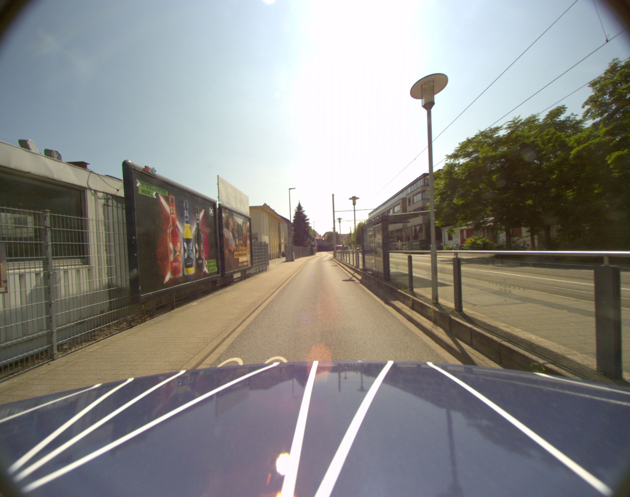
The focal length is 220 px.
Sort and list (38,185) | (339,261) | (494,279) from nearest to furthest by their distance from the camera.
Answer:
(38,185), (494,279), (339,261)

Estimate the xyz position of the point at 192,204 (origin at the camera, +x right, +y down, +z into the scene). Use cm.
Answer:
(-367, -138, 655)

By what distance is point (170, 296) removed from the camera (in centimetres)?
537

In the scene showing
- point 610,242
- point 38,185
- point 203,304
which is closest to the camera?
point 38,185

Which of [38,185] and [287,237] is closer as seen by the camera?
[38,185]

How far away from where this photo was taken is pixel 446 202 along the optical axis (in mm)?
21215

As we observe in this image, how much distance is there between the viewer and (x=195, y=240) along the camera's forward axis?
666 centimetres

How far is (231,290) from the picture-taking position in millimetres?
8995

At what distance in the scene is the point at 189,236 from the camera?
6.26 meters

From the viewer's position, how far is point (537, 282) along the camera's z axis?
24.5 ft

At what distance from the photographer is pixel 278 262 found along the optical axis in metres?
26.7

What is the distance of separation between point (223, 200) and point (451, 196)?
23095 mm

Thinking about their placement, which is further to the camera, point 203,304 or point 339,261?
point 339,261

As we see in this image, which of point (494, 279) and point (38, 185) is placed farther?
point (494, 279)

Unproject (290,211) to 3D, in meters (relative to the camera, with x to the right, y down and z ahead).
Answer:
(-3.24, -4.92, 27.64)

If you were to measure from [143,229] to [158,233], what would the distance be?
1.46 feet

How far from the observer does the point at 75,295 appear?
380cm

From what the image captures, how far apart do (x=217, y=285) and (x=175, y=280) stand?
2.46 metres

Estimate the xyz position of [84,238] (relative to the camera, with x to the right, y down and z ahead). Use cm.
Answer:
(-415, -22, 396)

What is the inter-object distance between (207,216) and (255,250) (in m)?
5.64

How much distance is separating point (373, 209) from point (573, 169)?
2072 cm

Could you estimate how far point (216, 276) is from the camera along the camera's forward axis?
7.86 meters

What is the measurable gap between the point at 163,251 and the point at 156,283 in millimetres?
787
